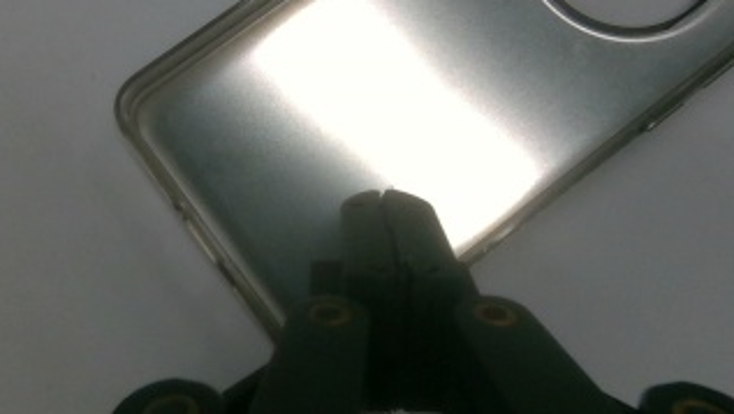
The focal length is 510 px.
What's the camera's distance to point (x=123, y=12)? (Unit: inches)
About 4.7 in

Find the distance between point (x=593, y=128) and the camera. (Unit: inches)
About 5.0 in

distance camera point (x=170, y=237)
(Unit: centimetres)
About 11.7 cm

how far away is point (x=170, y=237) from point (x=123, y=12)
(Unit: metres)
About 0.057 m

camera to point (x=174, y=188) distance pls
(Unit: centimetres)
About 11.8 cm

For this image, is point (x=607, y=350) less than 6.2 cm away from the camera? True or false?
False

